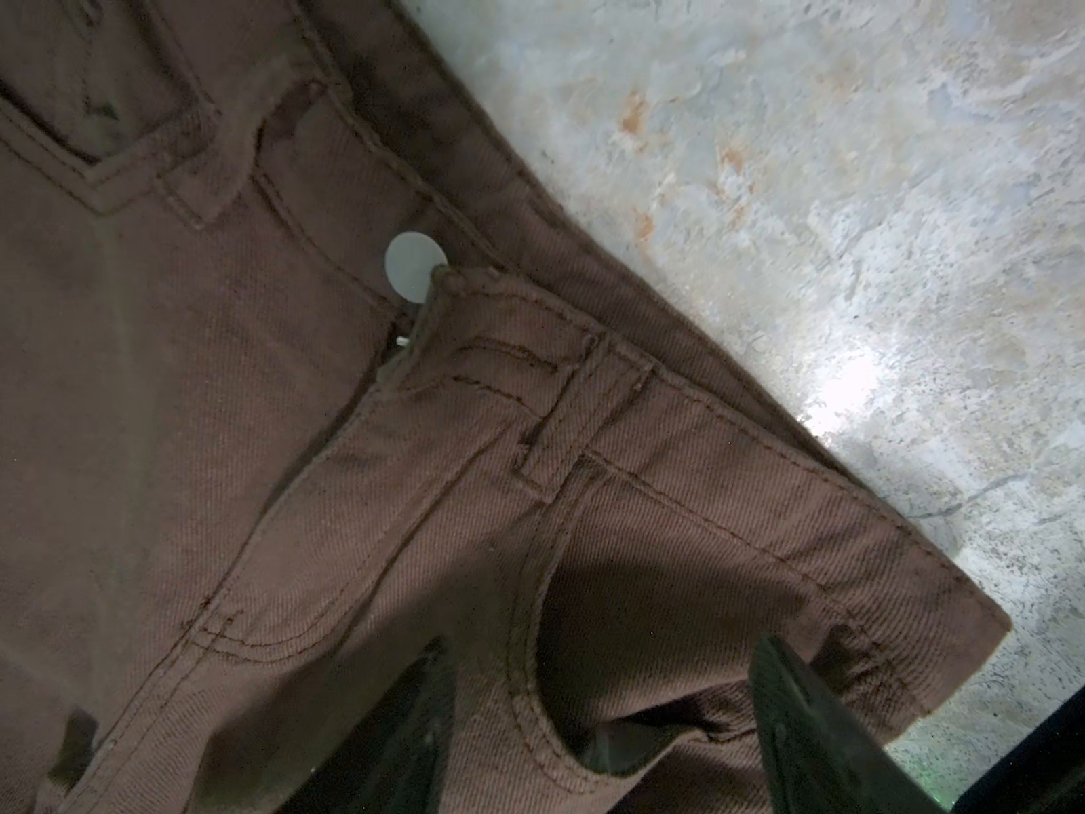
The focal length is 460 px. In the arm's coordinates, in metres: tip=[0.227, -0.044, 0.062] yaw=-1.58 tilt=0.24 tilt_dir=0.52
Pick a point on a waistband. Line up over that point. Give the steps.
Waistband: pixel (500, 337)
Going straight down, the gripper lands at: (617, 528)
Offset right in the picture ≈ -0.034 m
Offset up in the picture ≈ 0.057 m
Picture right, in the arm's axes = (cos(yaw), sin(yaw)) = (cos(-1.58), sin(-1.58)) = (-0.009, -1.000)
Picture up, in the arm's axes = (-sin(yaw), cos(yaw)) = (1.000, -0.009)
Move = offset right × picture right + offset up × picture up = -0.034 × (-0.009, -1.000) + 0.057 × (1.000, -0.009) = (0.057, 0.033) m
Goal = tip + move = (0.227, -0.044) + (0.057, 0.033) = (0.284, -0.011) m
Length of the move = √(0.057² + 0.033²) = 0.066 m
Lined up to begin with (within 0.02 m)? 0.066 ≥ 0.02, so no
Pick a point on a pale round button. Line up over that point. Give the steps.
Pale round button: pixel (414, 252)
Going straight down, the gripper lands at: (617, 528)
Offset right in the picture ≈ -0.058 m
Offset up in the picture ≈ 0.078 m
Picture right, in the arm's axes = (cos(yaw), sin(yaw)) = (cos(-1.58), sin(-1.58)) = (-0.009, -1.000)
Picture up, in the arm's axes = (-sin(yaw), cos(yaw)) = (1.000, -0.009)
Move = offset right × picture right + offset up × picture up = -0.058 × (-0.009, -1.000) + 0.078 × (1.000, -0.009) = (0.079, 0.057) m
Goal = tip + move = (0.227, -0.044) + (0.079, 0.057) = (0.306, 0.013) m
Length of the move = √(0.079² + 0.057²) = 0.097 m
Lined up to begin with (within 0.02 m)? 0.097 ≥ 0.02, so no
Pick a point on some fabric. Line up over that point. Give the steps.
Fabric: pixel (242, 501)
Going straight down, the gripper lands at: (617, 528)
Offset right in the picture ≈ -0.126 m
Offset up in the picture ≈ 0.004 m
Picture right, in the arm's axes = (cos(yaw), sin(yaw)) = (cos(-1.58), sin(-1.58)) = (-0.009, -1.000)
Picture up, in the arm's axes = (-sin(yaw), cos(yaw)) = (1.000, -0.009)
Move = offset right × picture right + offset up × picture up = -0.126 × (-0.009, -1.000) + 0.004 × (1.000, -0.009) = (0.005, 0.126) m
Goal = tip + move = (0.227, -0.044) + (0.005, 0.126) = (0.232, 0.082) m
Length of the move = √(0.005² + 0.126²) = 0.126 m
Lined up to begin with (within 0.02 m)? 0.126 ≥ 0.02, so no
